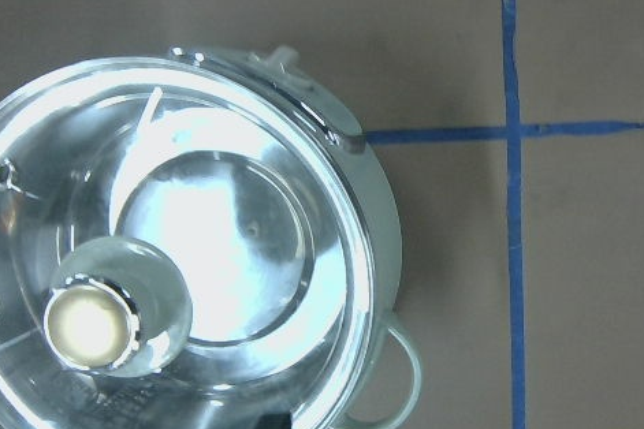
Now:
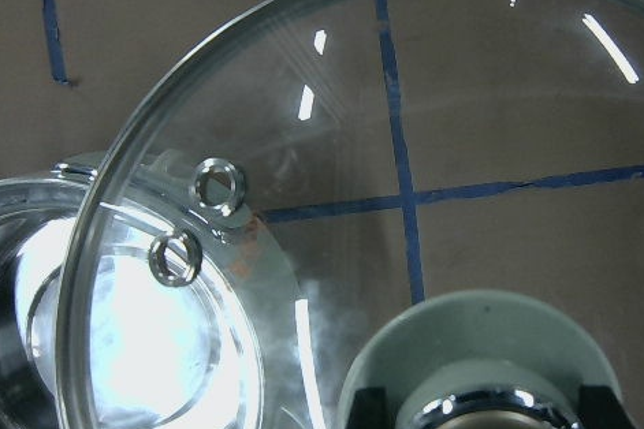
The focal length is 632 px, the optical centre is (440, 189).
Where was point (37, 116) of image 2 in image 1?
[137, 11]
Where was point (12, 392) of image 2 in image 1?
hidden
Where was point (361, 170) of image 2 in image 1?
[468, 95]
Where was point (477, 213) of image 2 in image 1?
[586, 152]
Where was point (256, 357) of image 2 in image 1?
[364, 268]
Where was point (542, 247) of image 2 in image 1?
out of view
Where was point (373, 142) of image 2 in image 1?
[484, 66]
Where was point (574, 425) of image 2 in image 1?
moved
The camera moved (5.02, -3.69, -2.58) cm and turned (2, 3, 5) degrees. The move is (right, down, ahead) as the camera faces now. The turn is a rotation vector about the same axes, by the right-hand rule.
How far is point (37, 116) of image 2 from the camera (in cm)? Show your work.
Match in image 1: (137, 11)
Lens distortion: small
Without the rotation = (137, 11) rotated by (-2, -3, -5) degrees = (84, 59)
Parallax in y = 59 − 116 = -57 px
Pixels from centre = 59 − 189 = -130 px
Depth = (focal length × move down − pixels from centre × move ahead) / parallax = (632 × (-3.69) − (-130) × (-2.58)) / (-57) = (-2332.08 − 335.4) / (-57) = -2667.48 / (-57) = 46.8 cm
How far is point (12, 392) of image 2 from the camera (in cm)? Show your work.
Match in image 1: hidden, so can't triangulate
Estimated depth ≈ 42.9 cm
